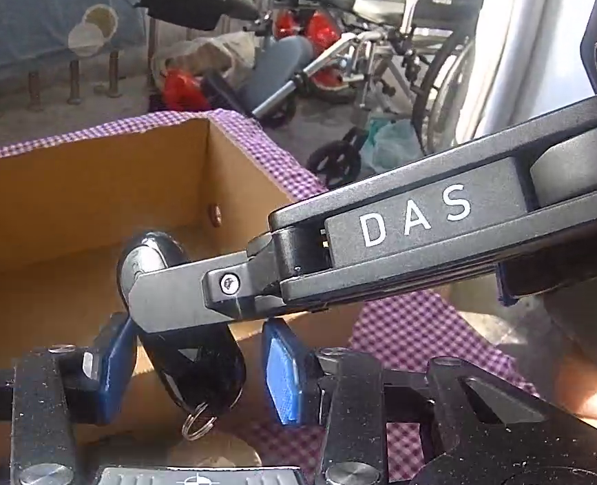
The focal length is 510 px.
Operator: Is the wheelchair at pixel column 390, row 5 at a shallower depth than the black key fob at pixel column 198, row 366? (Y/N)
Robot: N
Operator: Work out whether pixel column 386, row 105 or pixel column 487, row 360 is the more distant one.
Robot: Pixel column 386, row 105 is more distant.
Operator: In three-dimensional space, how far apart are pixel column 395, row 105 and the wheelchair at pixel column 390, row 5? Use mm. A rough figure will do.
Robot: 260 mm
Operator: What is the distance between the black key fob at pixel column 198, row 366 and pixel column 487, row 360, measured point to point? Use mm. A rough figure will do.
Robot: Estimated: 317 mm.
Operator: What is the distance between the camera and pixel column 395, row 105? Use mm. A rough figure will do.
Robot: Pixel column 395, row 105 sits about 1299 mm away.
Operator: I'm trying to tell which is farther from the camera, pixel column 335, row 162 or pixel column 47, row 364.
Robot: Pixel column 335, row 162, by depth.
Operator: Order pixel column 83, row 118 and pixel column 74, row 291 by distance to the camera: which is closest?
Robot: I'd say pixel column 74, row 291.
